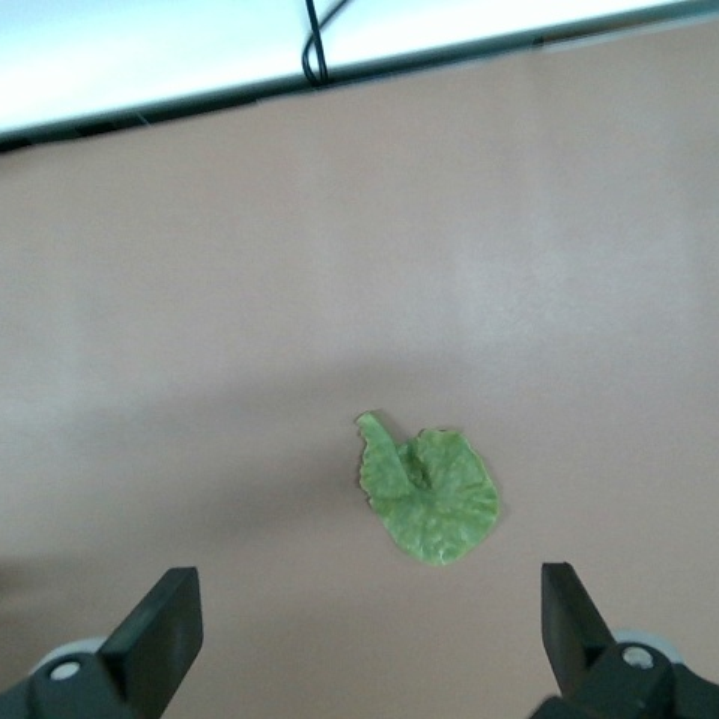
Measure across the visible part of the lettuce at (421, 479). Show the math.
Physical size: about 10.1 cm
Edges: (375, 510), (471, 447)
Size in the image = sqrt((471 - 375)^2 + (510 - 447)^2) = 115 px
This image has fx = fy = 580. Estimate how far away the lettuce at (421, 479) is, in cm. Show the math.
Distance from the camera = focal length * physical size / size in the image = 580 * 10.1 / 115 = 50.9 cm
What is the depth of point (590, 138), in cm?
49.3
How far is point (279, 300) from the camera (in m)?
0.508
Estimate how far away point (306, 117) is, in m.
0.502
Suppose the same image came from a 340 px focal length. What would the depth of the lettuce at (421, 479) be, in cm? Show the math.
Distance from the camera = focal length * physical size / size in the image = 340 * 10.1 / 115 = 29.9 cm
